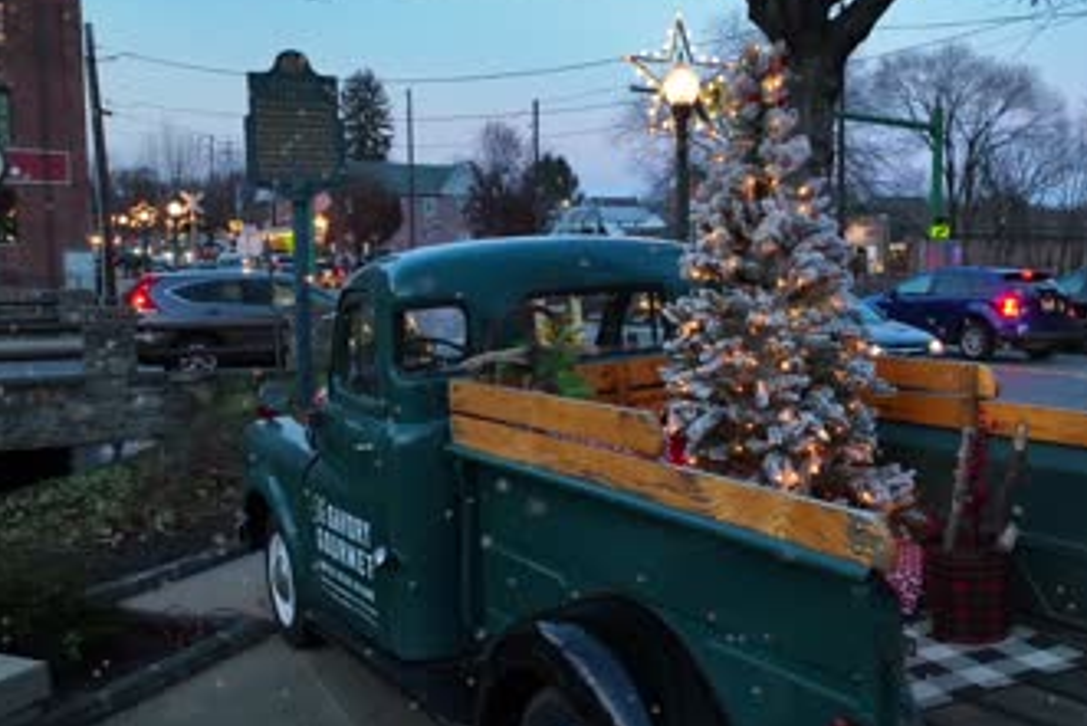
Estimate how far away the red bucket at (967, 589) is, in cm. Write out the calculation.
Edges: (967, 548), (967, 643)
Physical size ~ 32.4 cm
Size in pixels = 643 - 548 = 95 px
Focal length ~ 1200 px
Distance from the camera = focal length * physical size / size in pixels = 1200 * 32.4 / 95 = 409.3 cm
